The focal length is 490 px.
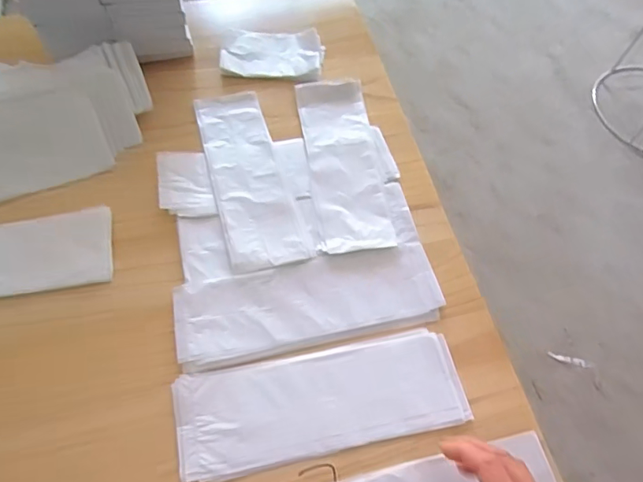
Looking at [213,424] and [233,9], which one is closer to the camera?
[213,424]

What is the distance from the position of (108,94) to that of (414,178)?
35.8 centimetres

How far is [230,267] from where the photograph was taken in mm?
498

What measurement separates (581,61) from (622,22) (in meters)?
0.244

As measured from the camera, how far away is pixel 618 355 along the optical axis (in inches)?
38.40

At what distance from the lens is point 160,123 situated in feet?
1.895

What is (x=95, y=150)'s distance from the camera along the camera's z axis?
548mm

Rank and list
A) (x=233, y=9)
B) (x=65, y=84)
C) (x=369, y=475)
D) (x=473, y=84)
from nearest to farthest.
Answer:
(x=369, y=475) < (x=65, y=84) < (x=233, y=9) < (x=473, y=84)

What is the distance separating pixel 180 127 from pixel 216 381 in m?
0.303

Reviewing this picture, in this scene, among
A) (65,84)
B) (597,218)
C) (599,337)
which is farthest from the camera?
(597,218)

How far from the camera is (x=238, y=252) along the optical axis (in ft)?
1.656

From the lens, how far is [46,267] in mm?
499

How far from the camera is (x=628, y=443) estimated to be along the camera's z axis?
0.890m

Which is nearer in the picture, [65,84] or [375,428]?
[375,428]

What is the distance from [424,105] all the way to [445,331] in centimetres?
90.1

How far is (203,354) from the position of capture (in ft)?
1.496

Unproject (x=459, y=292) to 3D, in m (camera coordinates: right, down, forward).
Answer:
(0.142, 0.053, 0.506)

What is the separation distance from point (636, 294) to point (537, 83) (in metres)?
0.613

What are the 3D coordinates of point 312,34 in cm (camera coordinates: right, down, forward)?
(-1.2, -27.5, 65.5)

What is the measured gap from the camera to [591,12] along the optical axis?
1468mm

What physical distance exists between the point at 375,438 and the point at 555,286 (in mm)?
743

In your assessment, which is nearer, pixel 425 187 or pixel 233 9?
pixel 425 187

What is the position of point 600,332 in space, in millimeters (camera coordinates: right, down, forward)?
(566, 186, 997)
